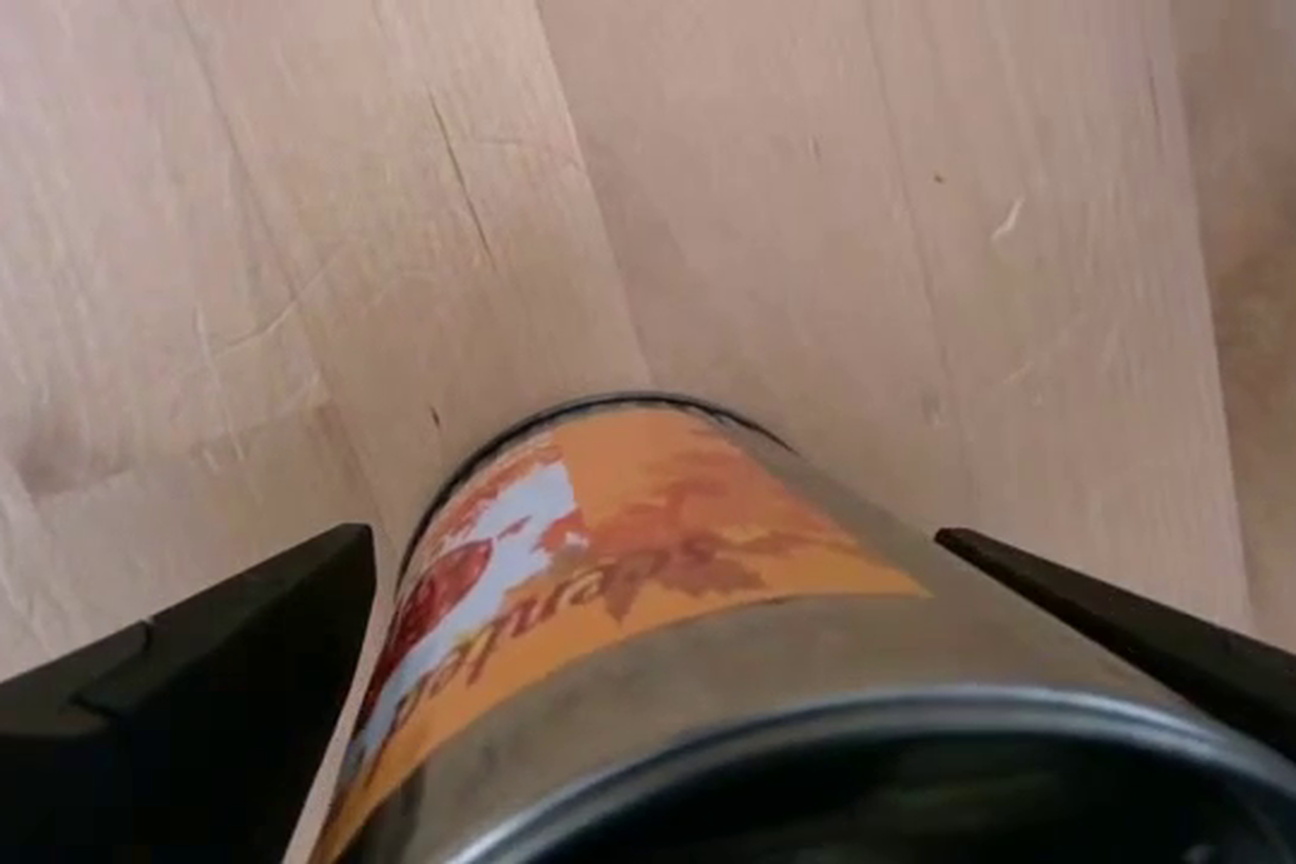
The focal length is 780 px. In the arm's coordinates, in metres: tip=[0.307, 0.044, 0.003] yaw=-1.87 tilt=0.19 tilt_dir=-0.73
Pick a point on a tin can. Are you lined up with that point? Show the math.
Tin can: pixel (702, 673)
Where the gripper would land: (664, 559)
Gap right in the image ≈ -0.006 m, after correcting for the viewing angle (in raw pixels, the point is right of the landing spot)
Gap up in the image ≈ 0.011 m, after correcting for the viewing angle (in raw pixels, the point is below the landing spot)
Image right, in the arm's axes = (cos(yaw), sin(yaw)) = (cos(-1.87), sin(-1.87)) = (-0.295, -0.956)
Image up, in the arm's axes = (-sin(yaw), cos(yaw)) = (0.956, -0.295)
Move = gap right × image right + gap up × image up = -0.006 × (-0.295, -0.956) + 0.011 × (0.956, -0.295) = (0.012, 0.002) m
Goal = tip + move = (0.307, 0.044) + (0.012, 0.002) = (0.319, 0.046) m
Length of the move = √(0.012² + 0.002²) = 0.012 m
Lined up (within 0.02 m)? 0.012 < 0.02, so yes
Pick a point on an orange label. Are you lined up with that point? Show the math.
Orange label: pixel (622, 531)
Where the gripper would land: (664, 559)
Gap right in the image ≈ -0.009 m
Gap up in the image ≈ 0.014 m
Image right, in the arm's axes = (cos(yaw), sin(yaw)) = (cos(-1.87), sin(-1.87)) = (-0.295, -0.956)
Image up, in the arm's axes = (-sin(yaw), cos(yaw)) = (0.956, -0.295)
Move = gap right × image right + gap up × image up = -0.009 × (-0.295, -0.956) + 0.014 × (0.956, -0.295) = (0.016, 0.004) m
Goal = tip + move = (0.307, 0.044) + (0.016, 0.004) = (0.323, 0.048) m
Length of the move = √(0.016² + 0.004²) = 0.016 m
Lined up (within 0.02 m)? 0.016 < 0.02, so yes
